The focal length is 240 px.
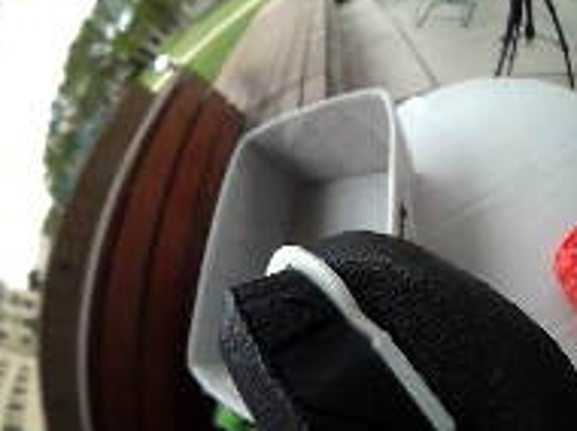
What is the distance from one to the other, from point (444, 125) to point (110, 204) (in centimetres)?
122.3

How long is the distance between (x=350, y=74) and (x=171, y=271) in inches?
70.61

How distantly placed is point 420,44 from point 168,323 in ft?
7.628

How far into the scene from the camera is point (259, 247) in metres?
0.368

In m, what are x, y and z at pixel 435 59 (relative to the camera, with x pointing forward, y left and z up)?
(1.218, -0.963, 1.052)

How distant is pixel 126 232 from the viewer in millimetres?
854

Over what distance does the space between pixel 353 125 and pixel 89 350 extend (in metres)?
1.078

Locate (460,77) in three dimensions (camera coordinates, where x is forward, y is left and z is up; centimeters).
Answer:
(105.3, -98.9, 82.3)

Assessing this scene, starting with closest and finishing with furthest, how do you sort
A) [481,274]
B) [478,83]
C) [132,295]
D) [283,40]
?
1. [481,274]
2. [478,83]
3. [132,295]
4. [283,40]

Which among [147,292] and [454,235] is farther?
[147,292]

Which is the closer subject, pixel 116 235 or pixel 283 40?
pixel 116 235

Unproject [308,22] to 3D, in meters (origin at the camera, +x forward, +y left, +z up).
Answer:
(1.732, -0.172, 1.721)

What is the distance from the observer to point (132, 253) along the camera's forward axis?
0.851 meters

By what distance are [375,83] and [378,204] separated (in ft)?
4.882

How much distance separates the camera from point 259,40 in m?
2.181

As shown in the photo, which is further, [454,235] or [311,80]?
[311,80]

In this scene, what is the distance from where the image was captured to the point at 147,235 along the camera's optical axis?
2.999ft

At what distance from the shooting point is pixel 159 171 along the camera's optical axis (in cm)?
102.1

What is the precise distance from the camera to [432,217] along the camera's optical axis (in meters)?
0.308

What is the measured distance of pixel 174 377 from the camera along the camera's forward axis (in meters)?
0.794

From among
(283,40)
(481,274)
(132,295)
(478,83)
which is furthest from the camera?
(283,40)

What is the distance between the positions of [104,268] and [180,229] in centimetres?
37.8

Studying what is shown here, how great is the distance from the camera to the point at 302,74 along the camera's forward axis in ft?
4.449
